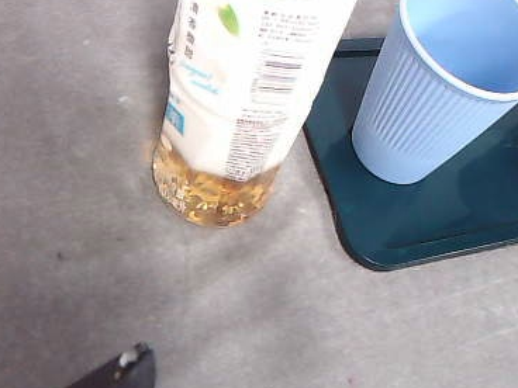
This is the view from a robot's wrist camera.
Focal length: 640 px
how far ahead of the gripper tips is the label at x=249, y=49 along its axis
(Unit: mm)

around 120 mm

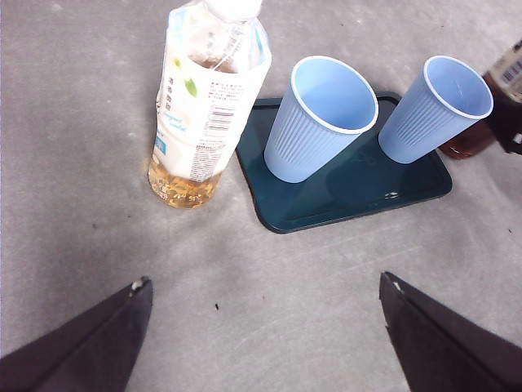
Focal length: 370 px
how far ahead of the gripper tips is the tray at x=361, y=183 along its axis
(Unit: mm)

around 288 mm

